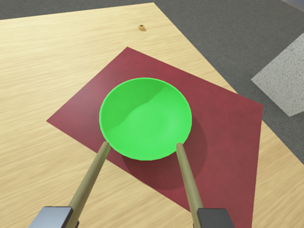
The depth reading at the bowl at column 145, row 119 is twenty-six centimetres.
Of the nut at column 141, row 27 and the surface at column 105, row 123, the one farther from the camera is the nut at column 141, row 27.
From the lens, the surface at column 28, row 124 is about twenty-four centimetres away.
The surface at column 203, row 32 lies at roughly one hundred ninety-nine centimetres from the camera.
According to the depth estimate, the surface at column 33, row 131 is twenty-four centimetres from the camera.
